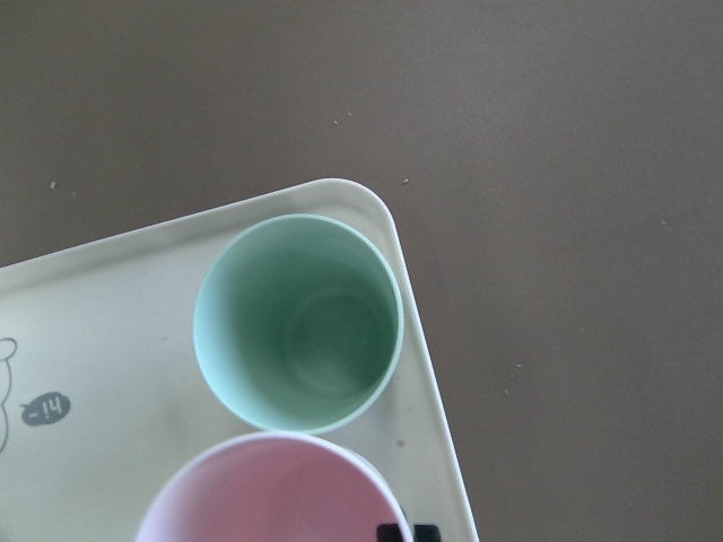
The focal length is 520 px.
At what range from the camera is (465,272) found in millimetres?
259

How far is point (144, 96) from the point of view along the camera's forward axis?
30.8 centimetres

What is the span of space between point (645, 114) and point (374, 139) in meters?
0.139

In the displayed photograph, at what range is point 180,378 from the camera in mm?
266

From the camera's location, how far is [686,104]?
26.3 cm

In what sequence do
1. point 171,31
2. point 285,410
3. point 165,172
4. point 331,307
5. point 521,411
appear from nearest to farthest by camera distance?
1. point 285,410
2. point 521,411
3. point 331,307
4. point 165,172
5. point 171,31

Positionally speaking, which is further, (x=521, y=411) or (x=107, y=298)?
(x=107, y=298)

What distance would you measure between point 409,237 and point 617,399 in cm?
12.2

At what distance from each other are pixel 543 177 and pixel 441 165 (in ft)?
0.171

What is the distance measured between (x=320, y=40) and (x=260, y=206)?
10.5 cm

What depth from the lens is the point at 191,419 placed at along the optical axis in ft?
0.855

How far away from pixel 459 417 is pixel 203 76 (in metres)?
0.237

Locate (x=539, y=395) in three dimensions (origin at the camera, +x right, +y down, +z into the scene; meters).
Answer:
(0.082, 0.059, 0.242)

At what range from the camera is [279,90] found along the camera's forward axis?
0.297 meters

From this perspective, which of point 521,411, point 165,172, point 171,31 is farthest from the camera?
point 171,31

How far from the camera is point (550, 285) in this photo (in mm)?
253

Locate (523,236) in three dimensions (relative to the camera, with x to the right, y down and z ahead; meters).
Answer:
(0.080, -0.016, 0.260)

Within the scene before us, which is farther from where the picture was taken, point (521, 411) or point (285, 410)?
point (521, 411)

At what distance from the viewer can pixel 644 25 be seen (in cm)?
27.5

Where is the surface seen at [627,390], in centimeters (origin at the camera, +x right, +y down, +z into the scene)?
(12.0, 5.5, 23.8)

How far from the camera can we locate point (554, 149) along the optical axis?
267 millimetres

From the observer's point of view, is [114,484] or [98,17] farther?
[98,17]

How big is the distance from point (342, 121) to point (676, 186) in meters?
0.172
